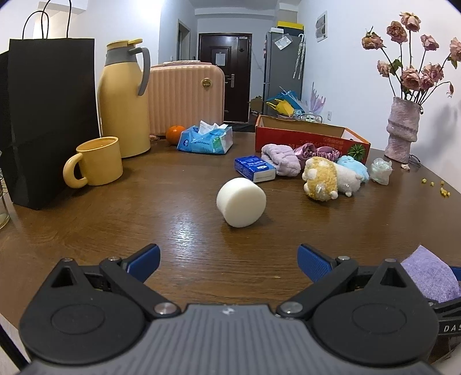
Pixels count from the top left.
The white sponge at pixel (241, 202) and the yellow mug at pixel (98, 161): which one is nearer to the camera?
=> the white sponge
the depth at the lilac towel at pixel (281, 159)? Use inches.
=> approximately 16.2 in
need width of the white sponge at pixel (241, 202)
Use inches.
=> approximately 2.3 in
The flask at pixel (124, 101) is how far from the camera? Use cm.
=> approximately 44.2 cm
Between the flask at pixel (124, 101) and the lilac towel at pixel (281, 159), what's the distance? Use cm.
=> approximately 38.8 cm
